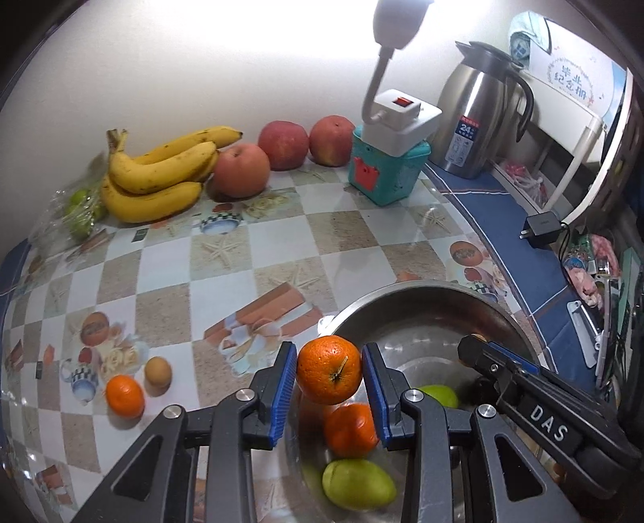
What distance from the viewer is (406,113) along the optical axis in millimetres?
179

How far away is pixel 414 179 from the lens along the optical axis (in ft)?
0.944

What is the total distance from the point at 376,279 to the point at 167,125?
0.387 meters

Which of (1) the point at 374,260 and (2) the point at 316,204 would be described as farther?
(2) the point at 316,204

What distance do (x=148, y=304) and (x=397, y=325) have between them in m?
0.239

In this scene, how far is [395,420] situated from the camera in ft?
0.232

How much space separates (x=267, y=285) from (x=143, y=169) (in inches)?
8.80

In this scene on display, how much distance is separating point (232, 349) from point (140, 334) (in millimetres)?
99

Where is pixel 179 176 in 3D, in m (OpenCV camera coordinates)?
(-0.178, -0.130, 0.241)

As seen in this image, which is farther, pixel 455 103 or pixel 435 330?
pixel 455 103

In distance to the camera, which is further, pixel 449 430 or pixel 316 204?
pixel 316 204

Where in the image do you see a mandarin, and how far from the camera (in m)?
[329,369], 0.112 m

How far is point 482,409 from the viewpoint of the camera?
65 millimetres

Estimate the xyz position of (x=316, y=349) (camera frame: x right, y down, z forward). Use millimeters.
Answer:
(-4, 32, 118)

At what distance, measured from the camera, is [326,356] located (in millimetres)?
115

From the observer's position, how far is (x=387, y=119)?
188mm

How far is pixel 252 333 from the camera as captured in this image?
198 millimetres

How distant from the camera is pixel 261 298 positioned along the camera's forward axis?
216 mm
